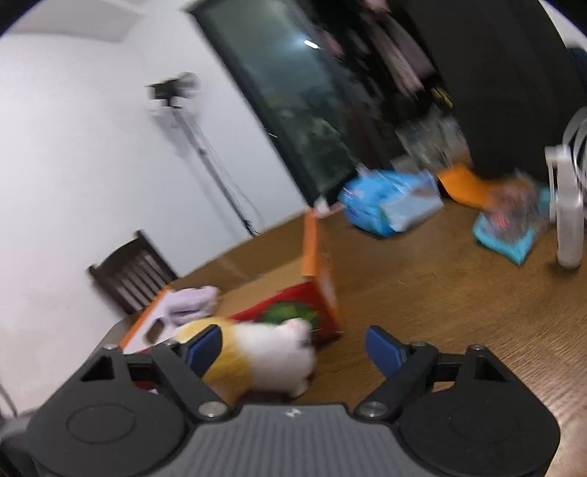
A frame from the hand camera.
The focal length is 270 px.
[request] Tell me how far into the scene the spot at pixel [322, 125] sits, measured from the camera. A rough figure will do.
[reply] roughly 1.7 m
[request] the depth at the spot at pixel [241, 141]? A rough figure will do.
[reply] roughly 1.7 m
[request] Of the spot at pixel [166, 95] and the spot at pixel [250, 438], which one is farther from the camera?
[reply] the spot at pixel [166, 95]
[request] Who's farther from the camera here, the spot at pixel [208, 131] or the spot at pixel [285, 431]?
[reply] the spot at pixel [208, 131]
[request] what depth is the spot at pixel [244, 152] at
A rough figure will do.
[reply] roughly 1.7 m
